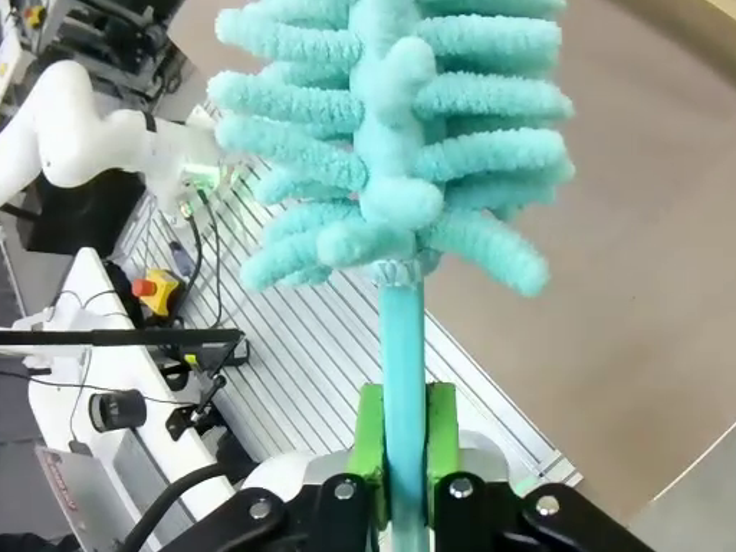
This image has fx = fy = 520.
How far does the camera sit from the spot at (166, 467), in mm? Format: JSON
=> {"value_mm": 940}
Which lies at a shorter distance from the camera: the spot at (611, 549) or the spot at (594, 258)? Format: JSON
=> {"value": "spot at (611, 549)"}
Tell me how far into the scene the spot at (335, 243) sits, measured from the camera. (Unit: mm) Format: JSON
=> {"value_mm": 98}
does the spot at (92, 58) sit further than 3000 mm away from the lens
Format: JSON
=> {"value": false}
how far between the spot at (163, 51) and the spot at (335, 243)
(Unit: mm) Format: JSON
=> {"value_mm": 2523}
Distance of the spot at (35, 431) from the lens, in mm? Format: JSON
=> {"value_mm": 3201}
